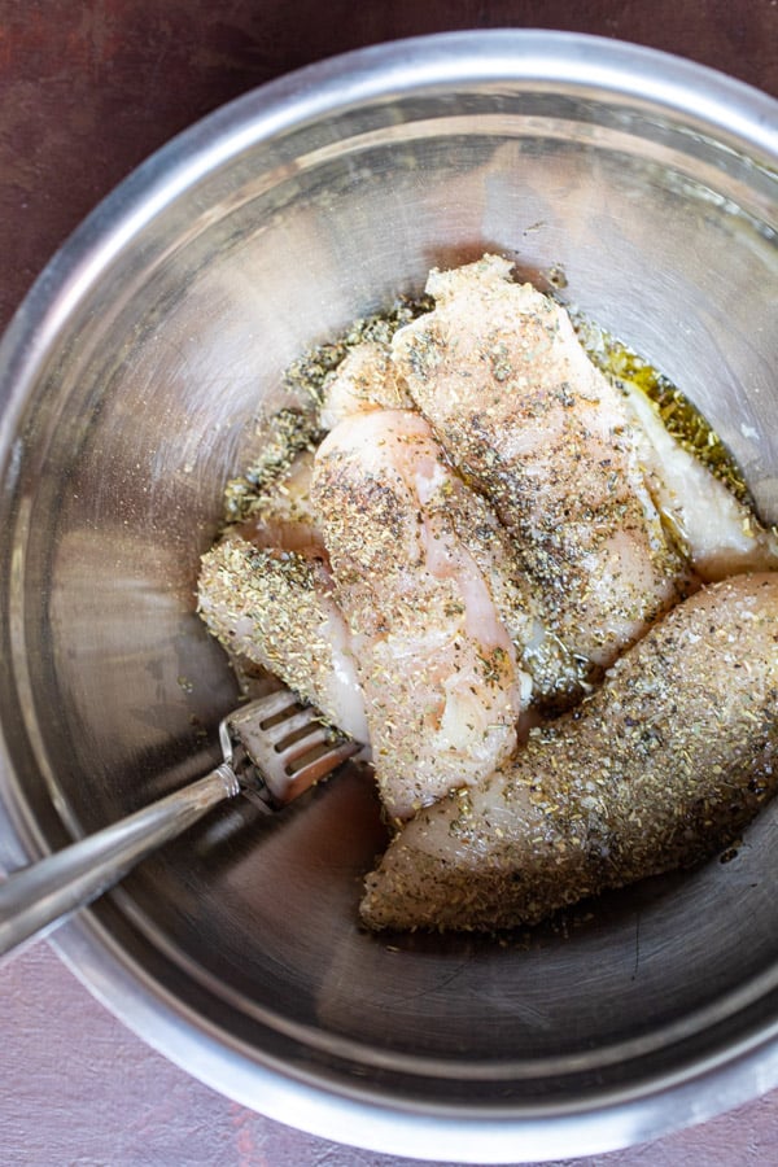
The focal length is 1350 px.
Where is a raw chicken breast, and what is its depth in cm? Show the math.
Position in the image: (545, 454)
Endpoints: (436, 271), (642, 633)
Span in the image = √((642 − 436)² + (633 − 271)²) = 417 px
Physical span ≈ 11.5 cm
Depth = focal length × physical span / span in the image = 1350 × 11.5 / 417 = 37.2 cm
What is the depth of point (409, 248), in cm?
37.8
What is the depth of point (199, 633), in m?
0.39
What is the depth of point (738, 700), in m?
0.35
